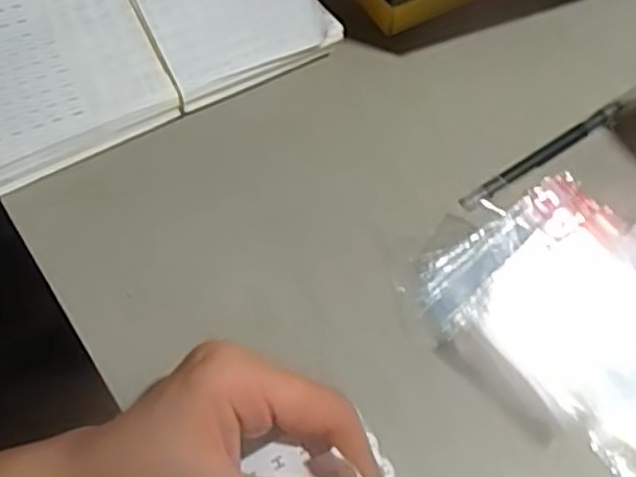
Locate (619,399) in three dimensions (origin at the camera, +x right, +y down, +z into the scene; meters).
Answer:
(0.140, 0.075, 0.364)

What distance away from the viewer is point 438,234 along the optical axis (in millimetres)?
407

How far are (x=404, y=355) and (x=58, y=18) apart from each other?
0.29 m

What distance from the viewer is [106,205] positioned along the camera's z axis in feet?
1.36

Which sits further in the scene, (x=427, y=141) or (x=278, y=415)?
(x=427, y=141)

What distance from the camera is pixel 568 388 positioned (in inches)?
14.46

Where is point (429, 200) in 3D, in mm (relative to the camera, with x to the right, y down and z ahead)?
(60, -21, 414)

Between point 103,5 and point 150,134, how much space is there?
101mm

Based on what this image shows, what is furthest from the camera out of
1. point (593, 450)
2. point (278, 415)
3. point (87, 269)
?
point (87, 269)

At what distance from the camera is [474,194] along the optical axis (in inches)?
16.47

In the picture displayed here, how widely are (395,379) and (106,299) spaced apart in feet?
0.50

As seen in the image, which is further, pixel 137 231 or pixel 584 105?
pixel 584 105

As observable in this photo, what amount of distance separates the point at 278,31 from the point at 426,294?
181 mm

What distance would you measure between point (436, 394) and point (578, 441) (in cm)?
6.6

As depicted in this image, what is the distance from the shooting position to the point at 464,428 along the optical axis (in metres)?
0.36

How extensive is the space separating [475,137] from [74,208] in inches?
8.99

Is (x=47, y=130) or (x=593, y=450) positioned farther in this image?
(x=47, y=130)

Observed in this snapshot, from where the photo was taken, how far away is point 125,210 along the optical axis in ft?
1.36

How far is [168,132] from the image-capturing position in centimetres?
43.6

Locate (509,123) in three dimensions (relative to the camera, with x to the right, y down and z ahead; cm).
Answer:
(10.9, -6.6, 43.8)

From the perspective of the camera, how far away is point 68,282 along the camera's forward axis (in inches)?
15.43

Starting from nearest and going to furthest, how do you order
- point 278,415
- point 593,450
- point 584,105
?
1. point 278,415
2. point 593,450
3. point 584,105

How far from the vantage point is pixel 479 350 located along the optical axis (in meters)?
0.38
